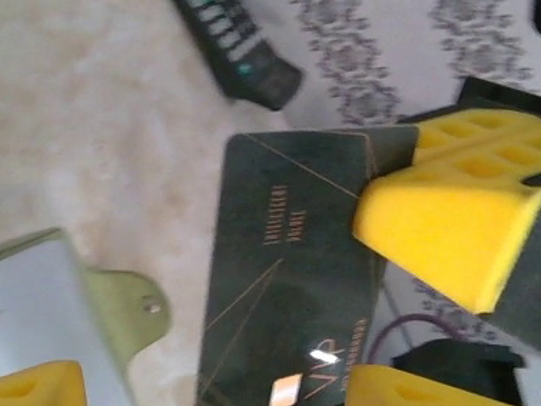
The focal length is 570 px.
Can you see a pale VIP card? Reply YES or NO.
NO
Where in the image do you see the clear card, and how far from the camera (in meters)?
no clear card in view
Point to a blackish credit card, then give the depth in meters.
(284,253), 0.133 m
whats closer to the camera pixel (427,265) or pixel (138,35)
pixel (427,265)
